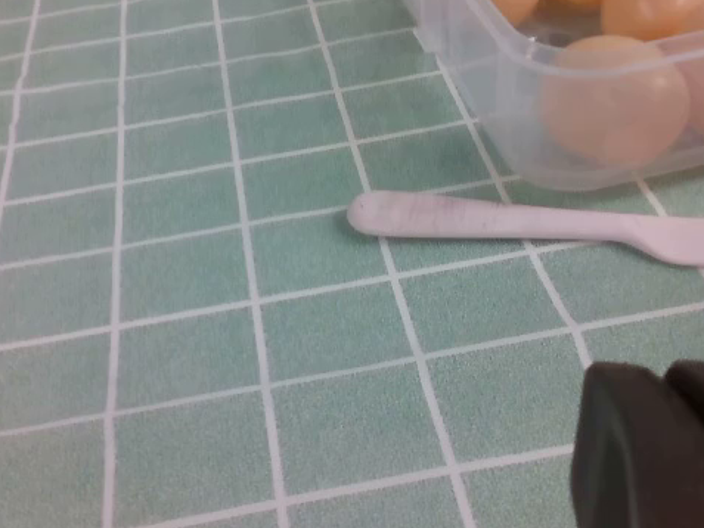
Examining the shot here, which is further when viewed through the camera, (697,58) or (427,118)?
(427,118)

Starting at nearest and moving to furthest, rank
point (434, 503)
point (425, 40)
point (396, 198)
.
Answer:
point (434, 503) < point (396, 198) < point (425, 40)

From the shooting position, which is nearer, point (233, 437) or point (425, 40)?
point (233, 437)

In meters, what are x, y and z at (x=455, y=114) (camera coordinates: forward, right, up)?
(0.377, 0.043, 0.063)

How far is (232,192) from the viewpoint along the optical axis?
357 mm

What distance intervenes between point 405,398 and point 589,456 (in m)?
0.160

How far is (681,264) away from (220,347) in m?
0.154

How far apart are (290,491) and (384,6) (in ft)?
0.916

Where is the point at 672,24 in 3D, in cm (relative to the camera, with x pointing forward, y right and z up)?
(35.0, 12.3, 9.2)

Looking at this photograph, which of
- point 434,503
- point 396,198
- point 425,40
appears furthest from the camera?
point 425,40

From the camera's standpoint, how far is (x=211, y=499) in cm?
25.6

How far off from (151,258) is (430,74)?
0.505 feet

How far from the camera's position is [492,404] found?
269 mm

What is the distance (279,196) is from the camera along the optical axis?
352 mm

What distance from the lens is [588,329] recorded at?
0.937 ft

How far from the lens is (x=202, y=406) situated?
281mm

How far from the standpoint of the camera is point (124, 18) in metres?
0.481

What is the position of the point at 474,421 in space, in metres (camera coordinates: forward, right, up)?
(0.265, 0.036, -0.046)

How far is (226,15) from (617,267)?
0.261 meters

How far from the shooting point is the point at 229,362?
292 mm

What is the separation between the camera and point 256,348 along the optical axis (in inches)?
11.62

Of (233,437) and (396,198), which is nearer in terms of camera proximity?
(233,437)

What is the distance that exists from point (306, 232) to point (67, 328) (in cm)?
9.2
